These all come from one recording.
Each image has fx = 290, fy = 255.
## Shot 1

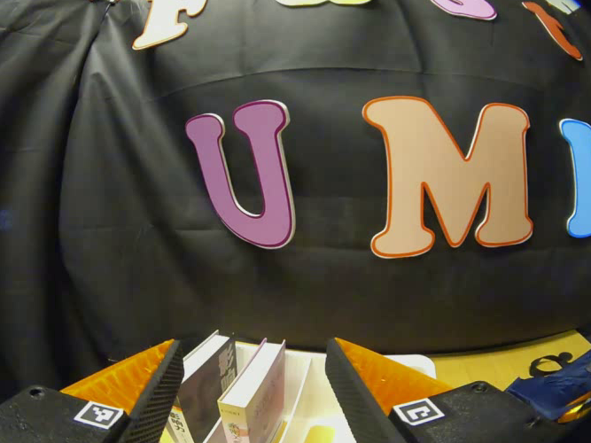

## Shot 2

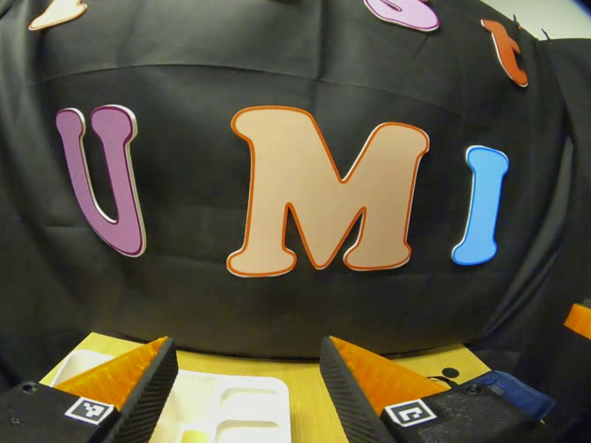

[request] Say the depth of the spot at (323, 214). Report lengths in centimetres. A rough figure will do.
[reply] About 43 centimeters.
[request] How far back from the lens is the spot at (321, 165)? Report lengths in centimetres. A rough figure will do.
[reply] About 41 centimeters.
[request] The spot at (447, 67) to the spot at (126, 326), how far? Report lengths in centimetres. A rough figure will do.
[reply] About 87 centimeters.
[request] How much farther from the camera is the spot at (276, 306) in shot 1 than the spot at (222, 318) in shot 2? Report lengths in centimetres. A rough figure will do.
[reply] 13 centimeters.
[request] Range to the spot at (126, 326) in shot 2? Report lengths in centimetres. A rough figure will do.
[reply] About 48 centimeters.
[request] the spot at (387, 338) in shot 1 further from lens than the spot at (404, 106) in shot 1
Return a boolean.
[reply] True
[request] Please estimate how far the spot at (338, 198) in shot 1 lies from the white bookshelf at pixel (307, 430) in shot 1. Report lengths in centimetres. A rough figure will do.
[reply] About 48 centimeters.
